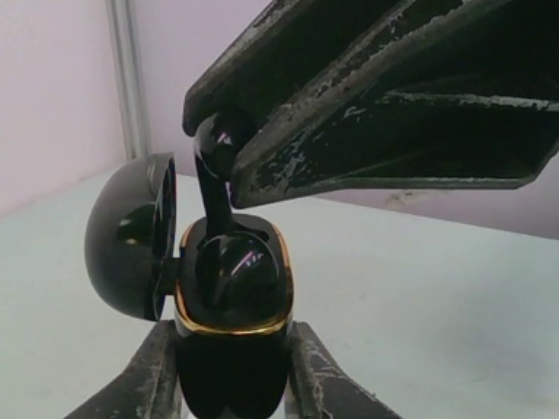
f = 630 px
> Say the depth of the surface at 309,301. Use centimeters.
58.5 centimeters
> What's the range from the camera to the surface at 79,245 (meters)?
0.716 meters
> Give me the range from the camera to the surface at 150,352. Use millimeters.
117 millimeters
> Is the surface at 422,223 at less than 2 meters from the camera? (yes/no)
yes
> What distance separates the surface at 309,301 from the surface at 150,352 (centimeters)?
47.4 centimeters
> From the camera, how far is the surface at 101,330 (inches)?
21.5 inches
